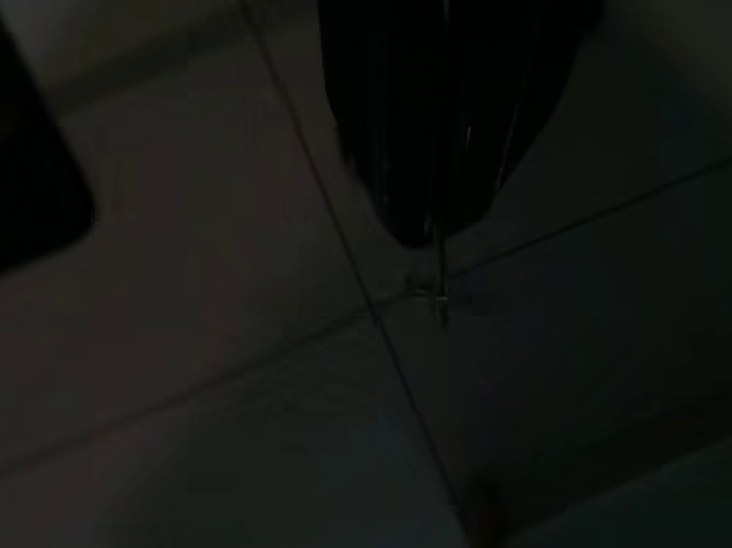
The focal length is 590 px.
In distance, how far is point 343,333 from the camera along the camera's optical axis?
0.700 meters

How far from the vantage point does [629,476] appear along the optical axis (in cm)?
69.3

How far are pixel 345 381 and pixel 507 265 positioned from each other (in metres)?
0.242

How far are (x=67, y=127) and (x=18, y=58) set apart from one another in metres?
0.083

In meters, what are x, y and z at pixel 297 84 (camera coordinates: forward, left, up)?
(0.650, 0.074, 0.205)

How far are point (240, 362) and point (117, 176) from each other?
0.253m

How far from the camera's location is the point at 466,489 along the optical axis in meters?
0.748

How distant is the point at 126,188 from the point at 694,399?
30.89 inches

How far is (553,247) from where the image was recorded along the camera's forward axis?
71.3 cm

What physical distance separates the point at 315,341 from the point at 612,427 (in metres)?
0.422

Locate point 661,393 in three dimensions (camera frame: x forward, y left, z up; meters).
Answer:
(0.789, -0.408, -0.165)

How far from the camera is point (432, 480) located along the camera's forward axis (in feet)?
2.441

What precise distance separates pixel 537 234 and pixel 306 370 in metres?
0.323

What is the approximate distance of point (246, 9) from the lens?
63.5 cm

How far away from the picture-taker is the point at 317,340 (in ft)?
2.297

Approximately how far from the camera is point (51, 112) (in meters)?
0.649

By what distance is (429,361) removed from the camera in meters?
0.715

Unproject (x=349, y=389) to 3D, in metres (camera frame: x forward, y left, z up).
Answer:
(0.713, 0.019, -0.142)
